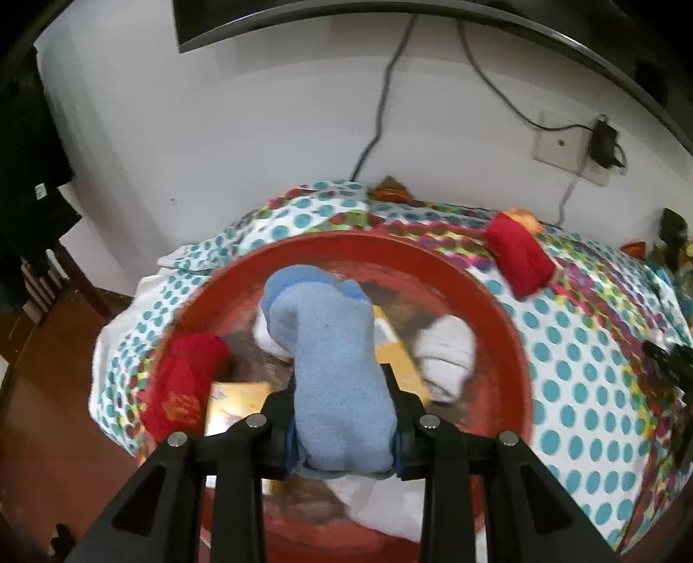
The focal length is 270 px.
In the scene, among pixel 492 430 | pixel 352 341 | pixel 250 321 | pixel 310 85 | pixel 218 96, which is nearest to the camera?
pixel 352 341

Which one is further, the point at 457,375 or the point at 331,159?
the point at 331,159

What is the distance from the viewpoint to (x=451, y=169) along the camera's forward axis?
362mm

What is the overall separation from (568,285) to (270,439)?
0.399 metres

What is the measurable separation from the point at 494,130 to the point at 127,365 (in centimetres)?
70.6

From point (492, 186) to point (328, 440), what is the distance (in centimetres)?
44.1

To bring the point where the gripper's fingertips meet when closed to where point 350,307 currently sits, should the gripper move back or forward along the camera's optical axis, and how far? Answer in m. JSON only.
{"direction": "back", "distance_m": 0.022}

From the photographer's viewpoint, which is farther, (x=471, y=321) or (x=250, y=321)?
(x=250, y=321)

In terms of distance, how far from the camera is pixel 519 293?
0.260 meters

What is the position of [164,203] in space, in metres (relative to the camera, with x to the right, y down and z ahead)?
(-0.456, -0.245, 0.542)

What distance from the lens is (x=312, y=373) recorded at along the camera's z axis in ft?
0.294

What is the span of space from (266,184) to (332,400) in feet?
1.564

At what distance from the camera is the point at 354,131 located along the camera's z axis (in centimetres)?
35.3

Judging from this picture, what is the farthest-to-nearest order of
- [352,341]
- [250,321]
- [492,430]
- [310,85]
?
[310,85] > [250,321] > [492,430] > [352,341]

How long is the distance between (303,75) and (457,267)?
352 mm

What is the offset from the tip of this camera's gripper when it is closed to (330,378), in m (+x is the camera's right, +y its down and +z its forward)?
(-0.004, -0.008, -0.044)

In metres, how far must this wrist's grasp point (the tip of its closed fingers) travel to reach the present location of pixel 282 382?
0.112

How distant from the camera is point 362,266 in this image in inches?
12.09

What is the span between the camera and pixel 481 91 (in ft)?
0.815

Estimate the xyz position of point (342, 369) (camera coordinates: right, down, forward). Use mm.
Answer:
(0, 24, 88)

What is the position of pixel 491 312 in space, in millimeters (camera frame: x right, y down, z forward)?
(139, 13, 219)

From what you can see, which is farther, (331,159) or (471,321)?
(331,159)

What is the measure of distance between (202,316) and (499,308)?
29.2 cm

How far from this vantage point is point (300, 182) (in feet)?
1.462

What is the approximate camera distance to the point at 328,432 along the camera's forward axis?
0.256 ft

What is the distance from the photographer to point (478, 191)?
0.373 meters

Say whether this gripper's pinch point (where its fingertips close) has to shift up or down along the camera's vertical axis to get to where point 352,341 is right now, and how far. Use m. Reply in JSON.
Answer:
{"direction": "up", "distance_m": 0.020}
